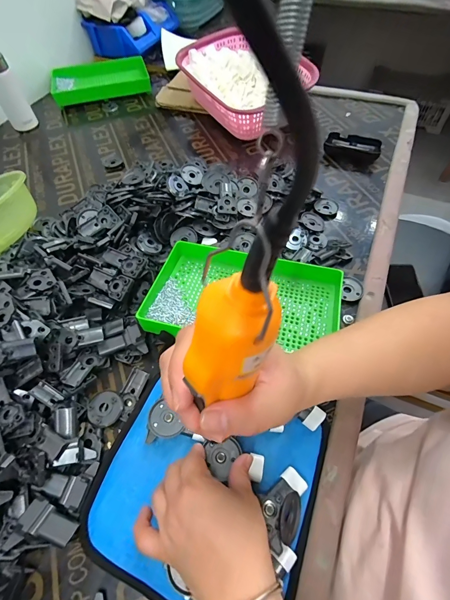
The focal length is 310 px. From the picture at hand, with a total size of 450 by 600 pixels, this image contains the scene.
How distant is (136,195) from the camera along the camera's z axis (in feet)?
1.692

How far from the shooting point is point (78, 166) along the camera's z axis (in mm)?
644

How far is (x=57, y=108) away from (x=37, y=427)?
80.8 cm

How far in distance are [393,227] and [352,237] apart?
2.54 inches

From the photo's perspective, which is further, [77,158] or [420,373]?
[77,158]

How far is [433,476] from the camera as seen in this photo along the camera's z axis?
240mm

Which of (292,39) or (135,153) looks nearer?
(135,153)

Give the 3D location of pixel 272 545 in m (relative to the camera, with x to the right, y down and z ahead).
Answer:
(0.044, 0.225, 0.282)

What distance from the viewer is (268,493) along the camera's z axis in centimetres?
30.0

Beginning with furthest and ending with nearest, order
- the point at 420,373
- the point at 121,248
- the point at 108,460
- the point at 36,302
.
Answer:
the point at 121,248, the point at 36,302, the point at 108,460, the point at 420,373

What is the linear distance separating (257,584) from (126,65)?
3.438 ft

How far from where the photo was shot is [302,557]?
0.281 metres

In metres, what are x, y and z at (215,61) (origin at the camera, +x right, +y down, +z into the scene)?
(-0.023, -0.550, 0.710)

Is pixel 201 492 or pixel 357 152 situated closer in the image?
pixel 201 492

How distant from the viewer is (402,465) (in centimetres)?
28.7

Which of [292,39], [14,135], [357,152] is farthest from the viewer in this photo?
[292,39]

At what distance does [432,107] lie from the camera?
1.709 m

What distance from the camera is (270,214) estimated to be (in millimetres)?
522

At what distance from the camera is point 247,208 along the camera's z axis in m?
0.524

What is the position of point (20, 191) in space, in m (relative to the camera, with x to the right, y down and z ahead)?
(-0.326, -0.173, 0.491)

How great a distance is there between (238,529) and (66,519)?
181mm

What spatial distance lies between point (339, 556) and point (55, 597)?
0.861 ft

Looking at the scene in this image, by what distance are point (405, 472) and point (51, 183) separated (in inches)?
28.51
